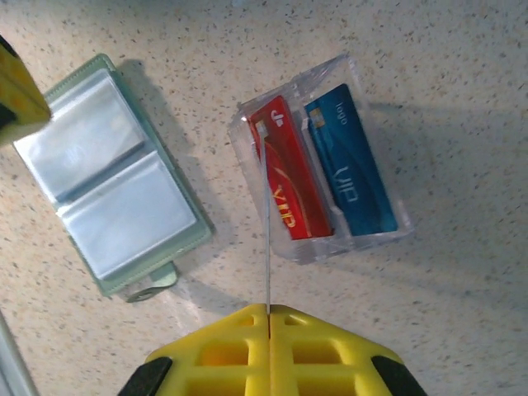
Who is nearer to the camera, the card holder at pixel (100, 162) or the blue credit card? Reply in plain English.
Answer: Between the card holder at pixel (100, 162) and the blue credit card, the one closer to the camera is the blue credit card.
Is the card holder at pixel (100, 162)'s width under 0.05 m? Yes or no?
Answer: no
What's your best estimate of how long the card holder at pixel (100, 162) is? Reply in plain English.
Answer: The maximum extent of the card holder at pixel (100, 162) is roughly 0.173 m.
